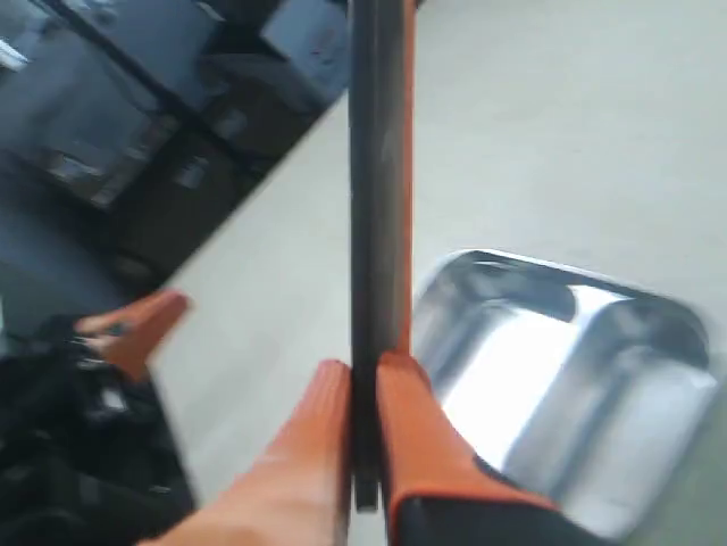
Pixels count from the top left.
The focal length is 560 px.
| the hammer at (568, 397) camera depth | not in view |
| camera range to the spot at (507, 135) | 24 inches |
